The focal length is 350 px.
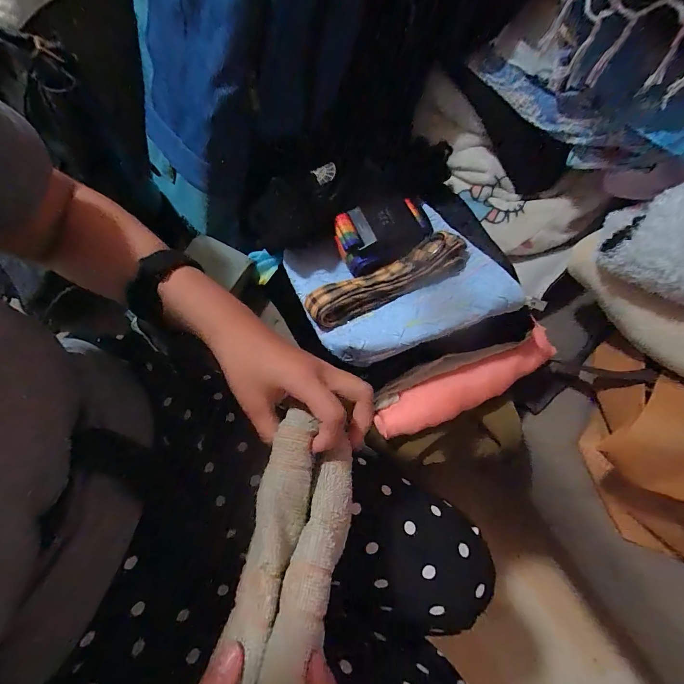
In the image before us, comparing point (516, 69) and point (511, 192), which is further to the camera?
point (511, 192)

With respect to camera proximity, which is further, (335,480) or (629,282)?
(629,282)

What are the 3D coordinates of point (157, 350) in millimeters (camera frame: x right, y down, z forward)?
(-174, 8, 328)

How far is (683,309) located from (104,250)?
0.506 metres

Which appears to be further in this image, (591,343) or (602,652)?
(602,652)

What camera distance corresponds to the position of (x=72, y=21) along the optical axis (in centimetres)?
41.8

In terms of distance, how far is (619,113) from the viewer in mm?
334

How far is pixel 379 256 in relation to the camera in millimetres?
390

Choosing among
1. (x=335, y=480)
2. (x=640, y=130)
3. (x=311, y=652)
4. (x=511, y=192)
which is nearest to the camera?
(x=311, y=652)

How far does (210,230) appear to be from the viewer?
1.602 feet

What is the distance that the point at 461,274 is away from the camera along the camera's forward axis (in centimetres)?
36.8

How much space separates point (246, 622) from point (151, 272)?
0.814 ft

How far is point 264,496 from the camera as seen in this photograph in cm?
22.5

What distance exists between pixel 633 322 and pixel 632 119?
0.196m

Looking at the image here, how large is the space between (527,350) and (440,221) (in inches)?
7.09

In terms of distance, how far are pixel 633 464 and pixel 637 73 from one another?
34.3 cm

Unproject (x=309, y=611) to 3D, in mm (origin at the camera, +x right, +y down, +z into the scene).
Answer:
(-18, 151, 195)

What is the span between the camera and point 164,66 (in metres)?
0.429

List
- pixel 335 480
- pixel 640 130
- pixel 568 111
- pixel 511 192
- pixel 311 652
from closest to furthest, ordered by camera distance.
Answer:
pixel 311 652, pixel 335 480, pixel 640 130, pixel 568 111, pixel 511 192

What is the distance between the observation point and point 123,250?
0.292 meters

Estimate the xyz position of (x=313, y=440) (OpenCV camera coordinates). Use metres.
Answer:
(-0.020, 0.070, 0.245)

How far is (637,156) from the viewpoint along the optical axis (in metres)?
0.349

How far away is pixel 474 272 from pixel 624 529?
32.1 centimetres
